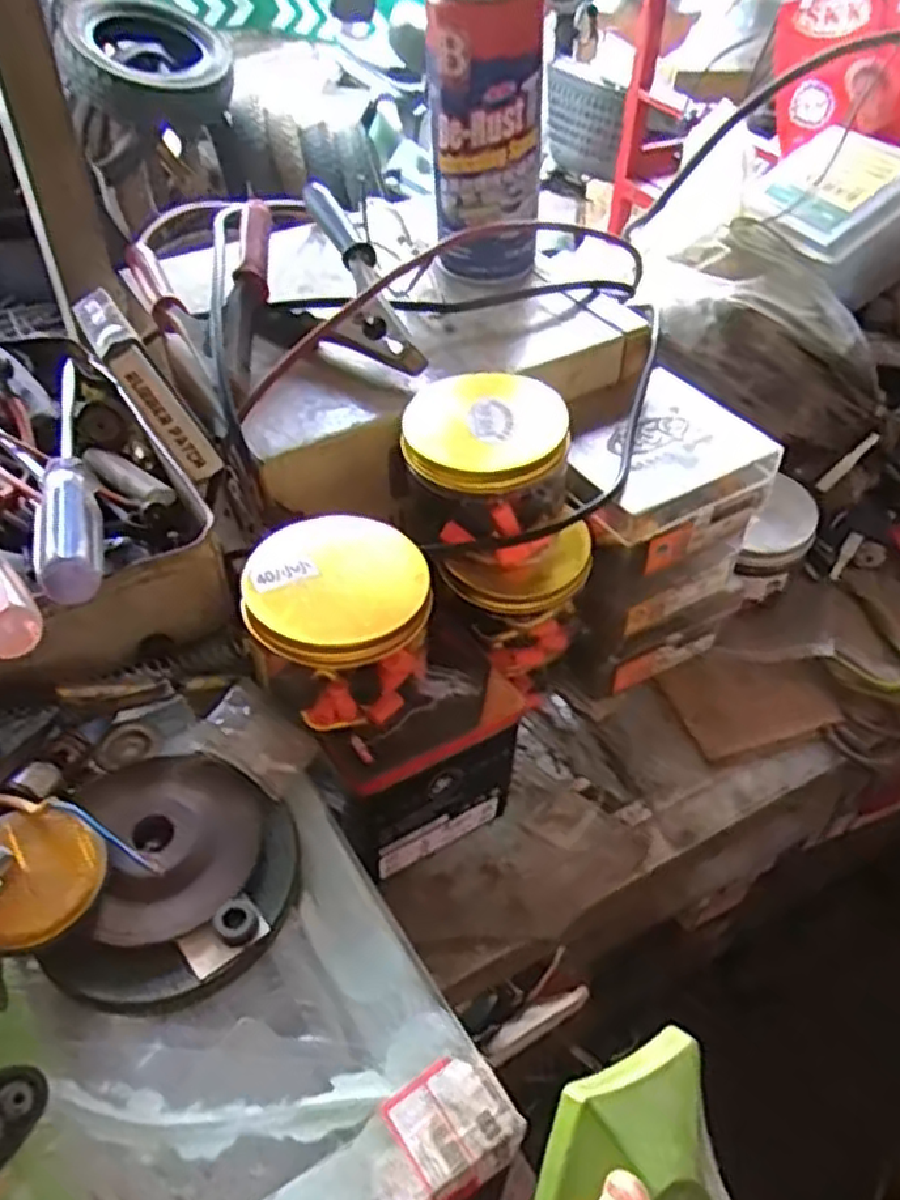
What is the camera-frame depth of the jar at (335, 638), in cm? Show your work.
Edges: (335, 515), (335, 732)
Real span parallel to the image plane ≈ 10.0 cm
Span in the image = 732 - 515 = 217 px
Focal length ≈ 890 px
Depth = focal length · real span / span in the image = 890 · 10.0 / 217 = 41.0 cm
